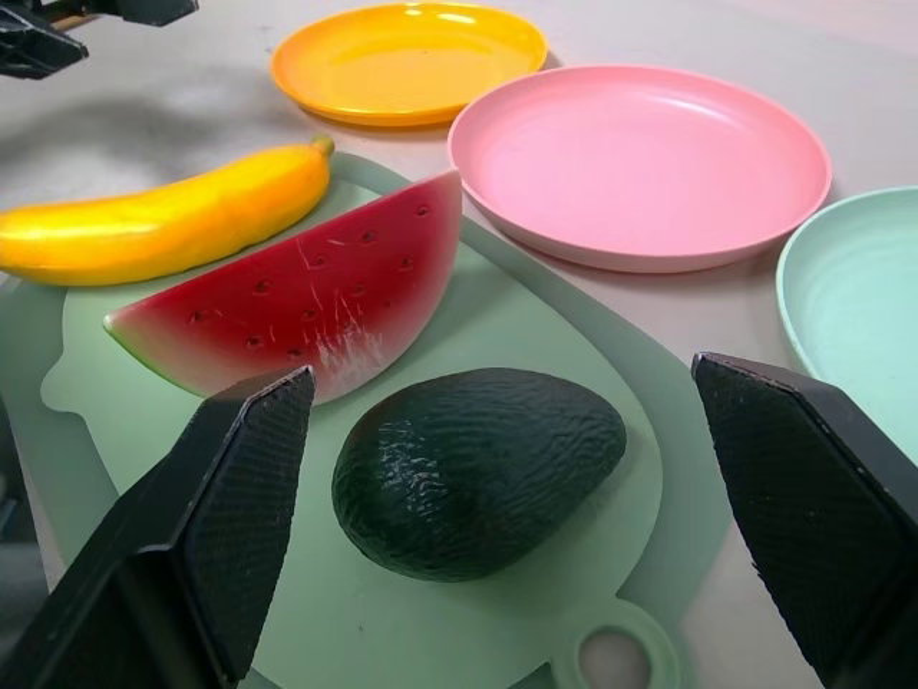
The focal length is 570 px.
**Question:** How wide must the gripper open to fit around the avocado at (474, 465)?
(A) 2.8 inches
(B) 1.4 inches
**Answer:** A

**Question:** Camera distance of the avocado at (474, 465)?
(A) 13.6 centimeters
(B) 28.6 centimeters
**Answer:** A

